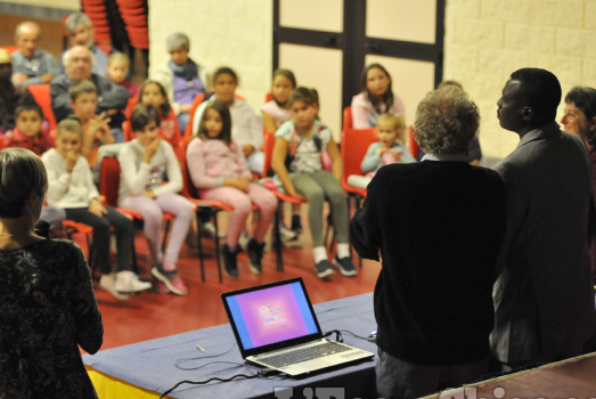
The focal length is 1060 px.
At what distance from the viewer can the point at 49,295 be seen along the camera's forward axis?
2465 mm

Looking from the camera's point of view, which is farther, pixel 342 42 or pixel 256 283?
pixel 342 42

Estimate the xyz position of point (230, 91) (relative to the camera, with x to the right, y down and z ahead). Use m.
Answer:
(-0.44, -0.70, 6.92)

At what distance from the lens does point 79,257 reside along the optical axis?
250 cm

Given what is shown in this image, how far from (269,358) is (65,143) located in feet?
8.59

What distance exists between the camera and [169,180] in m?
6.10

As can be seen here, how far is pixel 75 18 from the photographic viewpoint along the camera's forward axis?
823cm

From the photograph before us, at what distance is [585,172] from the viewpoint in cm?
296

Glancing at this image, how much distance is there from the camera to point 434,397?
2.45 metres

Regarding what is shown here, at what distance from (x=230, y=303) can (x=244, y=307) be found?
0.06 metres

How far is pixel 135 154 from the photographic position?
5917 millimetres

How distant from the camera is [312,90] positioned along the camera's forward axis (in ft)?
21.6

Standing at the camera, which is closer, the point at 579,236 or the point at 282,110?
the point at 579,236

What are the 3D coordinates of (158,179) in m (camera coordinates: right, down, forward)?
(-0.79, -0.11, 6.05)

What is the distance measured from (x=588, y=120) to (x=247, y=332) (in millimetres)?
1435

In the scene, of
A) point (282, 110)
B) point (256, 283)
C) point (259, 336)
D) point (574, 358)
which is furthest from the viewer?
point (282, 110)

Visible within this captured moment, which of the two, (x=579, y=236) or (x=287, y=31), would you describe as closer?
(x=579, y=236)

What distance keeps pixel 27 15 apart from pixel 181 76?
10.1m

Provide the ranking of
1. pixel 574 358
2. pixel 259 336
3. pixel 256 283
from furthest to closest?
1. pixel 256 283
2. pixel 259 336
3. pixel 574 358

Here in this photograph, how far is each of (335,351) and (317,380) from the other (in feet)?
0.81

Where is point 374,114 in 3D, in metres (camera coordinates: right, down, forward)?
(0.51, -0.56, 7.07)

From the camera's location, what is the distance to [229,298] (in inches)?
137

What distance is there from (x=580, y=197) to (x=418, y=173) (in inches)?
21.6
